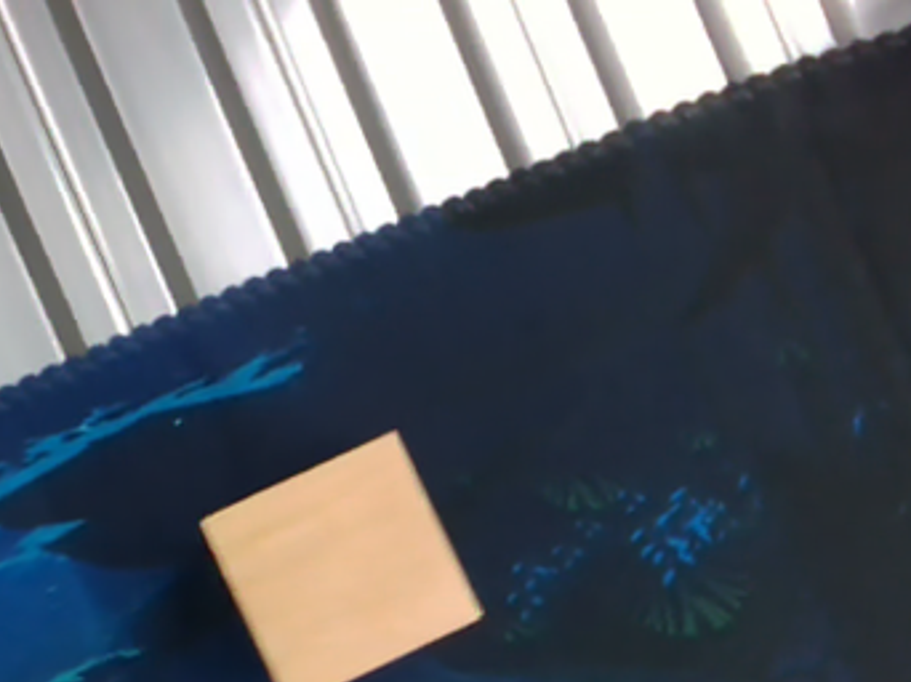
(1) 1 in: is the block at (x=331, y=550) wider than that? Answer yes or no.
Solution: yes
